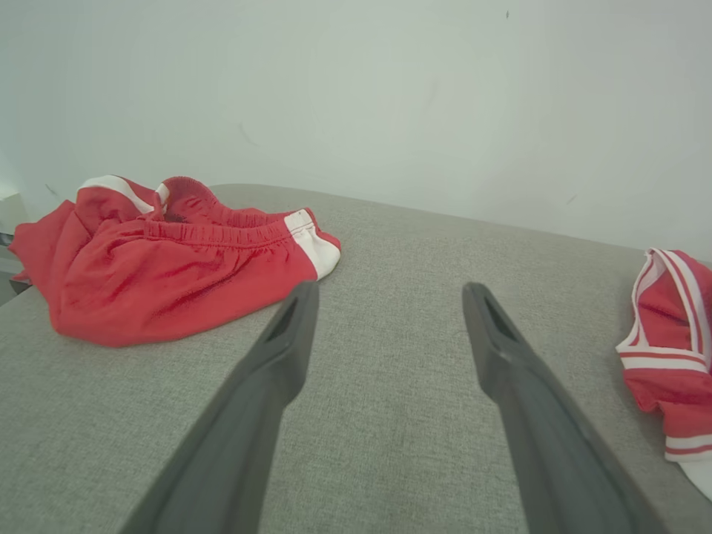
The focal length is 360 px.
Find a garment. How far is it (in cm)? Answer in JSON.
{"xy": [154, 264], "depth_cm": 25.8}
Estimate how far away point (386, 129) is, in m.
0.596
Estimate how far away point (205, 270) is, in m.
0.271
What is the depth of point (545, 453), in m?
0.060
